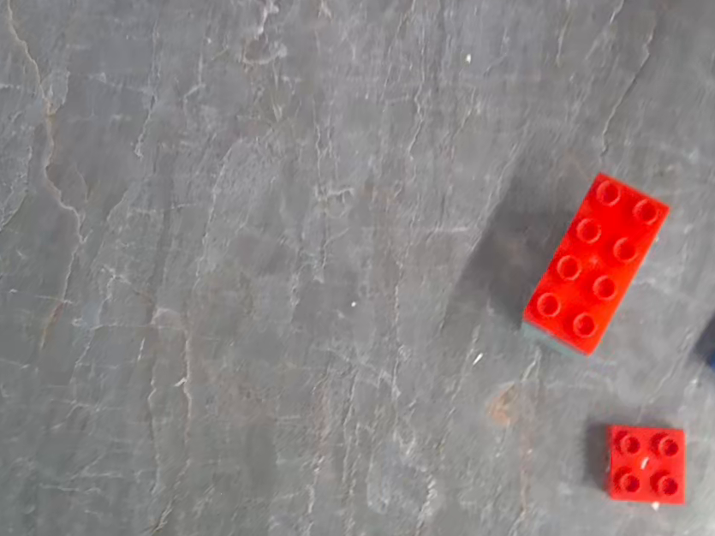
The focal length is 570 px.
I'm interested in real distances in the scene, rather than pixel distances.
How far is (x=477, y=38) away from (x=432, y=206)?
0.291ft

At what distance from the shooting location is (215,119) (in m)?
0.350

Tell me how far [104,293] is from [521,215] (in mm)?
240

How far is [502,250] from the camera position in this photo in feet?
0.968

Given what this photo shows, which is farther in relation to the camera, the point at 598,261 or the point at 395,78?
the point at 395,78

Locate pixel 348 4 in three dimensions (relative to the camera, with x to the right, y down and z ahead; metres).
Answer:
(-0.003, -0.136, 0.341)

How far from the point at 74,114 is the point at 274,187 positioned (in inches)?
5.41

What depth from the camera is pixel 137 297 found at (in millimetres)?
343

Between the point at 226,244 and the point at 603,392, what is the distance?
0.216 metres

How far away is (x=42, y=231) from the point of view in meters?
0.366

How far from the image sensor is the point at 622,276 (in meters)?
0.225

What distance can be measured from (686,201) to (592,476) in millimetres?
135

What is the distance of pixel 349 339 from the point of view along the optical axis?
1.008 feet

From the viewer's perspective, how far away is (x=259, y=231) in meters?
0.331

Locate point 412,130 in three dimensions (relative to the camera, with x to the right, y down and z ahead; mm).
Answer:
(31, -68, 319)

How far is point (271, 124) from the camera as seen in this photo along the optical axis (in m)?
0.341

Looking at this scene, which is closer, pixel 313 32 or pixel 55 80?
pixel 313 32

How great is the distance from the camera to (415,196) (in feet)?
1.024

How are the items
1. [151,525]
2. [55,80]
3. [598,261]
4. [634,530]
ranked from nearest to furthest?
[598,261] < [634,530] < [151,525] < [55,80]

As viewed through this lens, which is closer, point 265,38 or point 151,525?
point 151,525

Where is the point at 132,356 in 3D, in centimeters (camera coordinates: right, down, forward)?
(-12.7, 4.9, 33.8)

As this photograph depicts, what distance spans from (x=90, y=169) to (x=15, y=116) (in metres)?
0.063

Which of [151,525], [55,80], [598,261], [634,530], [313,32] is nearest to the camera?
[598,261]
